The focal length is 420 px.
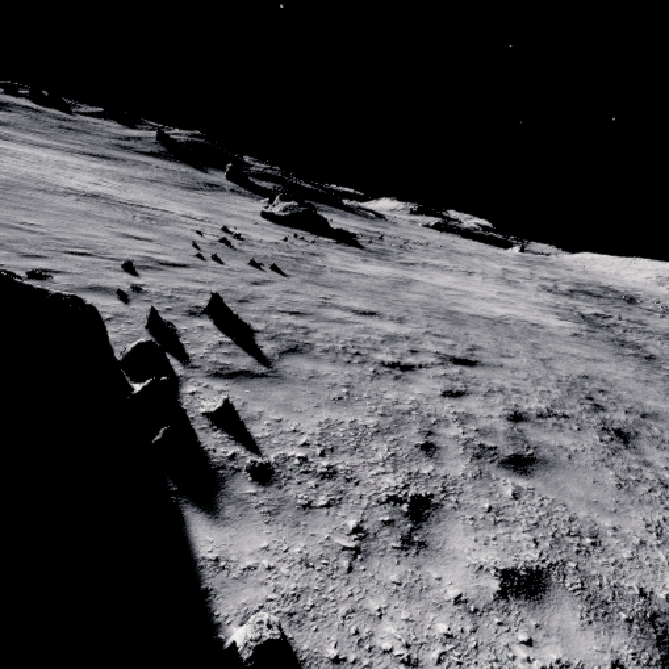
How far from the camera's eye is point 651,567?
4.62 metres

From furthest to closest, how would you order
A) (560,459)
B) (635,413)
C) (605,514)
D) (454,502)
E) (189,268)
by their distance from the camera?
(189,268)
(635,413)
(560,459)
(605,514)
(454,502)

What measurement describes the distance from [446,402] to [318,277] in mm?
8675

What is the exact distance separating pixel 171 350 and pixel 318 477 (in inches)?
129

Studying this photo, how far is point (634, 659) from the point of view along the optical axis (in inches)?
136

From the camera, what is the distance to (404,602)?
3.31 metres

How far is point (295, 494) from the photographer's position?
4107 mm

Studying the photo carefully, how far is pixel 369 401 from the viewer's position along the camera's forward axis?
21.6ft

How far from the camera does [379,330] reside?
10.6 m

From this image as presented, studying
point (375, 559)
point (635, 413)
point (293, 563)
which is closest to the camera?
point (293, 563)

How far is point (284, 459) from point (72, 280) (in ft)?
20.5

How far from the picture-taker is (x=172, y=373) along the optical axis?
5.70 m

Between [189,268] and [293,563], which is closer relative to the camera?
[293,563]

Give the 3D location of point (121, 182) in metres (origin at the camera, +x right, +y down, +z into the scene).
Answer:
(-16.10, -11.54, 30.61)

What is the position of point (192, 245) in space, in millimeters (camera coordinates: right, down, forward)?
(-4976, -3144, 14380)

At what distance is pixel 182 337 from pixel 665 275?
83.5 meters

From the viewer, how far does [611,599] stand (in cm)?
399

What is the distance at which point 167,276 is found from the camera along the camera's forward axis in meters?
10.1

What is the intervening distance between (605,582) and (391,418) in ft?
9.52

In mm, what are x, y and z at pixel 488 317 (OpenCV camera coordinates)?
(5847, -689, 16278)

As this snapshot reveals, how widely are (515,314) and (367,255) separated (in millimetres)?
12439

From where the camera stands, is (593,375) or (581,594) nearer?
(581,594)

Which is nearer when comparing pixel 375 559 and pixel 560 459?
pixel 375 559
